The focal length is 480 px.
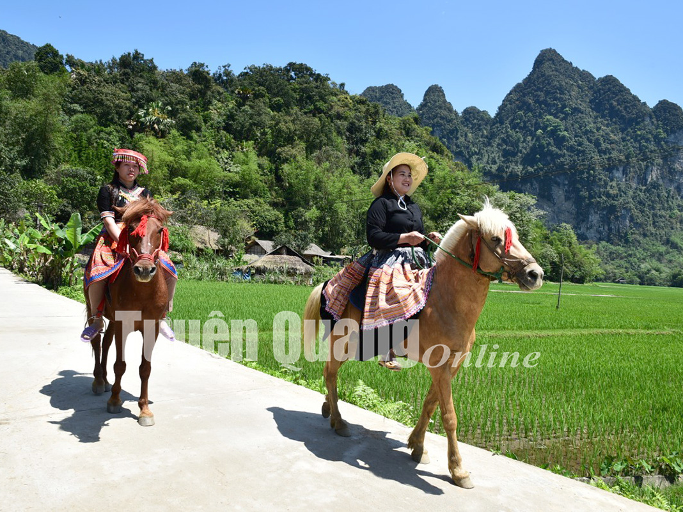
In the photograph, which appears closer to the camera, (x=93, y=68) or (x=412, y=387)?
(x=412, y=387)

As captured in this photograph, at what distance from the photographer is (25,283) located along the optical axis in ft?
45.1

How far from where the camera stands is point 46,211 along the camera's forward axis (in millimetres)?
32584

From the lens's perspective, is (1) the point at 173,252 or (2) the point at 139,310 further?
(1) the point at 173,252

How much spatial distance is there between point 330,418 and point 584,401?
3.46m

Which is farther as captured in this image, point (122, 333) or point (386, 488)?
point (122, 333)

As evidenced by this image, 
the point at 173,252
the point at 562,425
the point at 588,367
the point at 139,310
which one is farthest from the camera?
the point at 173,252

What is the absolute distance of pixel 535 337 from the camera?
1145cm

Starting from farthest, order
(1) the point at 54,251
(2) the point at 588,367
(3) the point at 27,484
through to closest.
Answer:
(1) the point at 54,251
(2) the point at 588,367
(3) the point at 27,484

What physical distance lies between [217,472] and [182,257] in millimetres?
28002

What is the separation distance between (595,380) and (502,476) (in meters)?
4.47

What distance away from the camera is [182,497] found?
8.15 ft

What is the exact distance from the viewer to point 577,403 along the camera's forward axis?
217 inches

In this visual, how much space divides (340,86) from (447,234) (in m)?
80.8

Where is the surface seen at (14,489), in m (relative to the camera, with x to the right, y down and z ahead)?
(-1.69, 1.21, 2.42)

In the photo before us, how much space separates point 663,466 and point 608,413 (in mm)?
1233

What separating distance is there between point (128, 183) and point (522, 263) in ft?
10.7

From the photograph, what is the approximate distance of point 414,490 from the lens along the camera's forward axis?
9.37ft

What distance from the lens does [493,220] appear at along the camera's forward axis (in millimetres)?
2969

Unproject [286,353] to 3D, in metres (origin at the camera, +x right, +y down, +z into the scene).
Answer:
(-0.85, 1.49, 7.27)

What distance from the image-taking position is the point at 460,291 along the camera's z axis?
3.13 metres

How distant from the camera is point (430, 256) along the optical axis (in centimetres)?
402

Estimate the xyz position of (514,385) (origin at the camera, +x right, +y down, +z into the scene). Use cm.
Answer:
(231, 172, 642)
